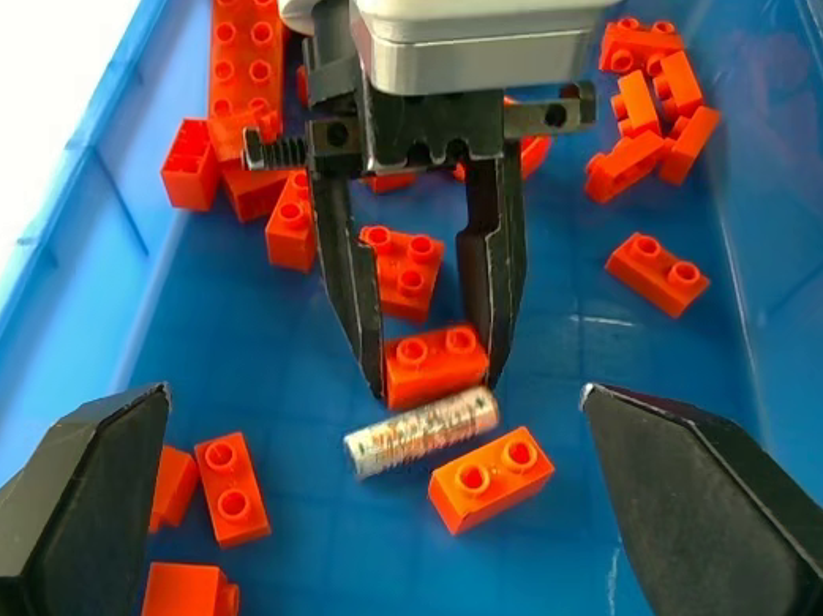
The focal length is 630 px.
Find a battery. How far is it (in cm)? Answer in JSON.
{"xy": [402, 439], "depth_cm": 18.4}
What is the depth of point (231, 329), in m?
0.22
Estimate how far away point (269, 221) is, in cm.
21.9
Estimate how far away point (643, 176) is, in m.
0.25
